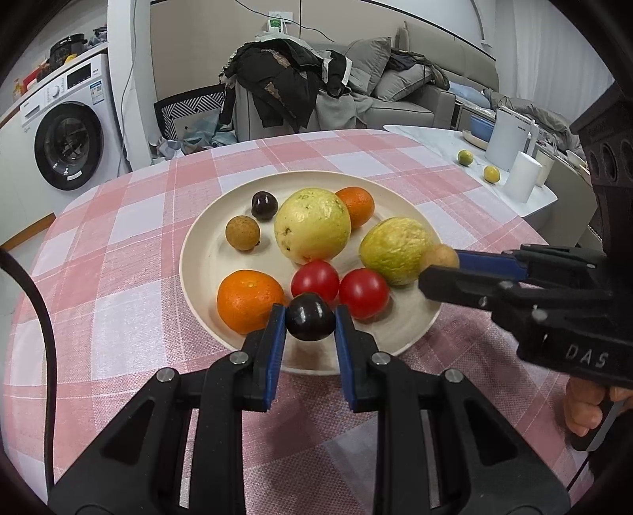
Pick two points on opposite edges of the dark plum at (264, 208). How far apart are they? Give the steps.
Physical size ≈ 2.6 cm
Edge pixels: (264, 191), (264, 220)
Size in the image = 220 − 191 = 29 px
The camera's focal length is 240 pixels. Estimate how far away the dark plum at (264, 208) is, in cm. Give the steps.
Distance from the camera = focal length × physical size ÷ size in the image = 240 × 2.6 ÷ 29 = 21.5 cm
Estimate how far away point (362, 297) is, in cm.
13.6
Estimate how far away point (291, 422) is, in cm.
10.7
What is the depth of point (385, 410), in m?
0.058
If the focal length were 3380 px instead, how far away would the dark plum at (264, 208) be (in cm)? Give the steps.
Distance from the camera = focal length × physical size ÷ size in the image = 3380 × 2.6 ÷ 29 = 303.0 cm
